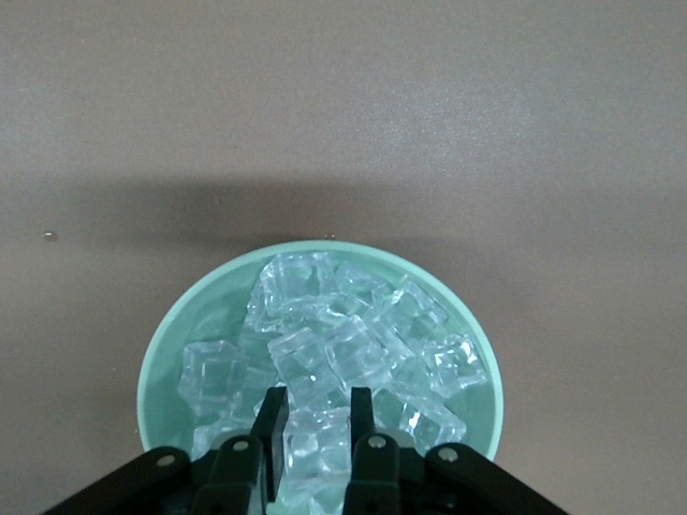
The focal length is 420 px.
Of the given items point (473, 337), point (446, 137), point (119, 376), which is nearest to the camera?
point (473, 337)

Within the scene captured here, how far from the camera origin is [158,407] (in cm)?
15.8

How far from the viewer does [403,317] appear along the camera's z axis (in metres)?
0.169

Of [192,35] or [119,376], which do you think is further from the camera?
[119,376]

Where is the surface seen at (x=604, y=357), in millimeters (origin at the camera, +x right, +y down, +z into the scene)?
(127, 49, 203)

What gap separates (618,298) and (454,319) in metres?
0.095

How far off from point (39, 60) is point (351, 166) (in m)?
0.138

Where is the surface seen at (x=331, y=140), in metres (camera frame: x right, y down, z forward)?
(-0.006, -0.052, 0.180)

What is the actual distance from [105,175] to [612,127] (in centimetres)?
22.4

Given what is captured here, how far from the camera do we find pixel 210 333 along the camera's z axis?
0.561 feet

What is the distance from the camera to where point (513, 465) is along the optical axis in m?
0.216

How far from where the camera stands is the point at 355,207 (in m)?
0.186

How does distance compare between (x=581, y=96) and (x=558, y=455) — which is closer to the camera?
(x=581, y=96)

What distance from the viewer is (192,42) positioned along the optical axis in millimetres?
171

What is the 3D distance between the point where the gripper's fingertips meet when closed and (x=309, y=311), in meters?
0.039

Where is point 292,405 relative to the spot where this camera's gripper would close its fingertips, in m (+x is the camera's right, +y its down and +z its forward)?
(-0.011, 0.001, 0.008)

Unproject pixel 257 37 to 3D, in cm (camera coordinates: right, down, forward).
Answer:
(-3.7, -9.2, 17.1)

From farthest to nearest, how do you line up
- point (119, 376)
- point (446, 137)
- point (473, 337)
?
1. point (119, 376)
2. point (446, 137)
3. point (473, 337)

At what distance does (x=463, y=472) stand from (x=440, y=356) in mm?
66

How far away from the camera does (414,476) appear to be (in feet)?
0.357

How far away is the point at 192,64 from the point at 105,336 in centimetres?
13.2

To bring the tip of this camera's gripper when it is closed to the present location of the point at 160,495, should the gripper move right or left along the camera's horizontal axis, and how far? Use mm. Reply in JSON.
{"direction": "left", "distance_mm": 35}

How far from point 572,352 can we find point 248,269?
6.29 inches

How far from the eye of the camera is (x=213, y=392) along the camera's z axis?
0.172 metres

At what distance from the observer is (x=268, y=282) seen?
16.8cm

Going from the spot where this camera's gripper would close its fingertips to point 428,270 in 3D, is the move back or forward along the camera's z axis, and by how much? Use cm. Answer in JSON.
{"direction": "forward", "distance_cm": 2.9}

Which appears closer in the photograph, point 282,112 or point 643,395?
point 282,112
